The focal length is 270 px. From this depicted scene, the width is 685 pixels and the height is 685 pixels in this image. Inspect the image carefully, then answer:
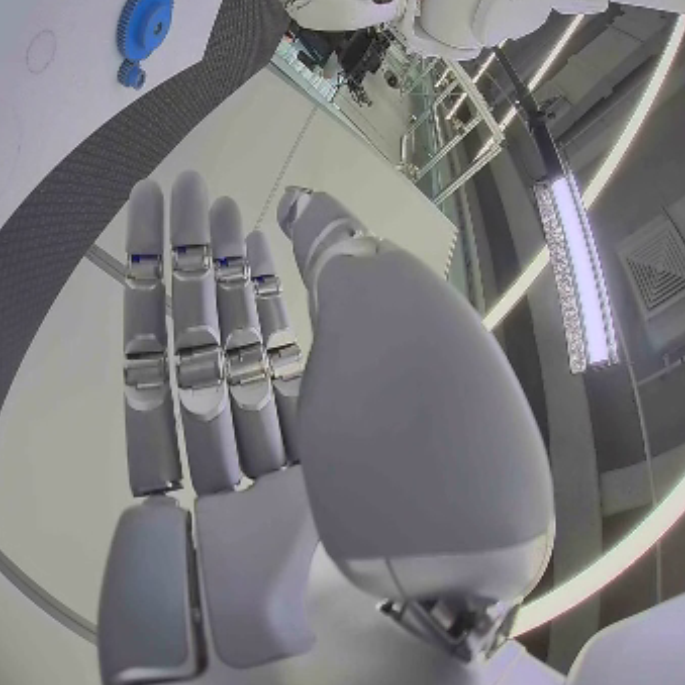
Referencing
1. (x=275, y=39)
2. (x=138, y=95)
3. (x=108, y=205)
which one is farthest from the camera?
(x=275, y=39)

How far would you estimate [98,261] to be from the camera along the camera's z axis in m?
0.56

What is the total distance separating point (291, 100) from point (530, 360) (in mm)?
2272

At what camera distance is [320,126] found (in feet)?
3.82

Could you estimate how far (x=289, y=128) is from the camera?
1.12 meters

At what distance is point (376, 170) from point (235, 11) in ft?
3.80

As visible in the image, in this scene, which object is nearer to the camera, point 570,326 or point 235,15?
point 235,15

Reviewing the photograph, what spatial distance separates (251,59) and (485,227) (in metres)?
2.77

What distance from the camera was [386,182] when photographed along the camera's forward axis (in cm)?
131.4

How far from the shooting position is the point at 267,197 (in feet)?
3.96

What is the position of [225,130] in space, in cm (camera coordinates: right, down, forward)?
(-50.6, -72.1, 96.0)

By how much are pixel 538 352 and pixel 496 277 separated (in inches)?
28.22

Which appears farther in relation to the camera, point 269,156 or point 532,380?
point 532,380

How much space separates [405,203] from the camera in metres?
1.36

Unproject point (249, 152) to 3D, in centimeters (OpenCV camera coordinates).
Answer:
(-42.4, -68.5, 107.2)

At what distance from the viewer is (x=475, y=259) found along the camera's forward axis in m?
2.50

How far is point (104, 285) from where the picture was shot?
58.3 centimetres

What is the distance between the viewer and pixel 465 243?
258.6 cm

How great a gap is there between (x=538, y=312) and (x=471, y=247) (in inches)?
34.27

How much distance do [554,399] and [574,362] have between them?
1741mm

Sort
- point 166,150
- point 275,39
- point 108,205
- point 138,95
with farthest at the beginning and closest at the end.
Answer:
point 275,39 > point 166,150 > point 108,205 > point 138,95

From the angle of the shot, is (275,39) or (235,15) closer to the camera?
(235,15)

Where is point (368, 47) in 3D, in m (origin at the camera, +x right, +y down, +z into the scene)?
(0.191, -1.554, 1.375)
